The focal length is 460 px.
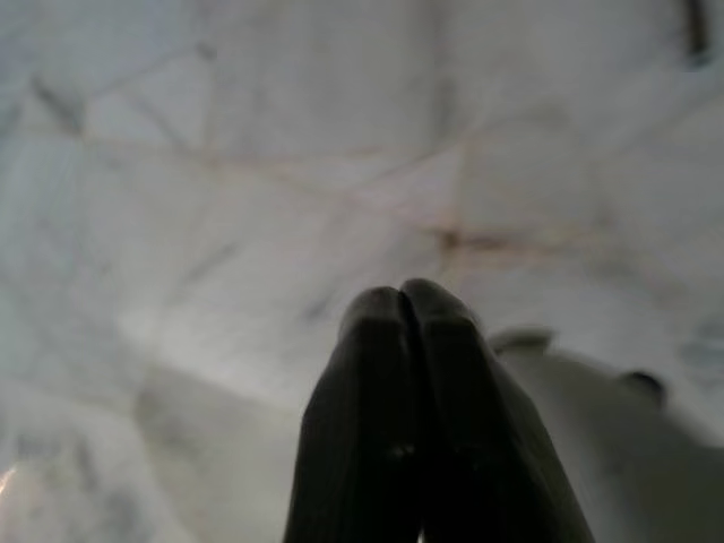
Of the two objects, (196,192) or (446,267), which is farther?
(196,192)

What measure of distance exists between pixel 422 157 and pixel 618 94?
1.169 ft

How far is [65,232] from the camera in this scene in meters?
0.77

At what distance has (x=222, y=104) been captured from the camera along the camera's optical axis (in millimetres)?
752

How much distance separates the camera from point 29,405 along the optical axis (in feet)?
2.44

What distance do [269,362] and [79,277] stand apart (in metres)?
0.37

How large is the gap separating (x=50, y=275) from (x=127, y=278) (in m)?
0.14

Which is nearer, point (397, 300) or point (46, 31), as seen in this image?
point (397, 300)

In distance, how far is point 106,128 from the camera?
30.29 inches

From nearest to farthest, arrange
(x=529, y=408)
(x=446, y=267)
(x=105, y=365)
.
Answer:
(x=529, y=408), (x=446, y=267), (x=105, y=365)

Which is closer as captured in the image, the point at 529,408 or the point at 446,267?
the point at 529,408

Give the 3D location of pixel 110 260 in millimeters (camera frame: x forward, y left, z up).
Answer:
(755, 423, 18)

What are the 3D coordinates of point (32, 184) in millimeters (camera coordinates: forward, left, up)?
(774, 568, 148)

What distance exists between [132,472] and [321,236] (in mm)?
466

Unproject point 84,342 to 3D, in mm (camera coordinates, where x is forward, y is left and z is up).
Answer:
(746, 461, -115)

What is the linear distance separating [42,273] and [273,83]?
1.639 feet

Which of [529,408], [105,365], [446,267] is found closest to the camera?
[529,408]

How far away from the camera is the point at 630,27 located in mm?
765

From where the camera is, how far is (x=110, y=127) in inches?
30.27

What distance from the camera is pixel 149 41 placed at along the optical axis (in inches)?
30.28

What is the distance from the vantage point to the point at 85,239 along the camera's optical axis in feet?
2.50

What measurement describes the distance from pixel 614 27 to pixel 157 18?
771mm

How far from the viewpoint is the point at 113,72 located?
0.77m
